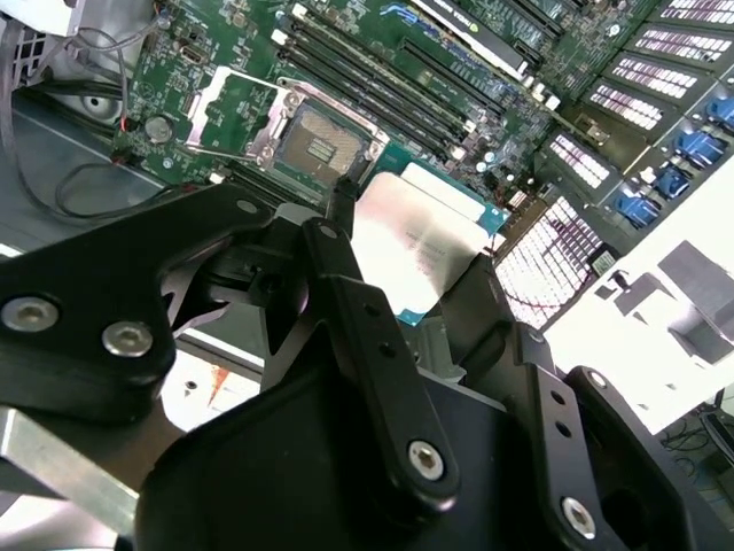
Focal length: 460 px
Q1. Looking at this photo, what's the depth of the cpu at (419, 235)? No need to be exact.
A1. The camera is 15 centimeters from the cpu at (419, 235).

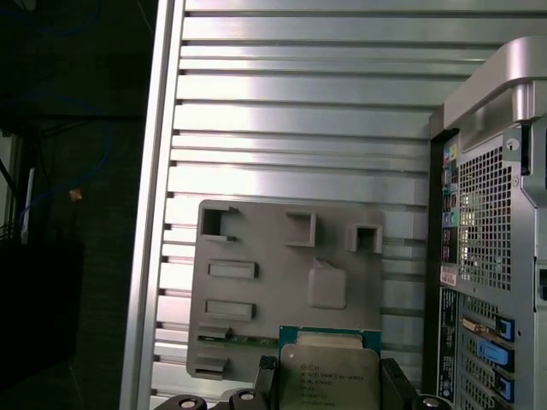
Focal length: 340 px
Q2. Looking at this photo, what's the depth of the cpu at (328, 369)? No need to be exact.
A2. The camera is 14 centimeters from the cpu at (328, 369).

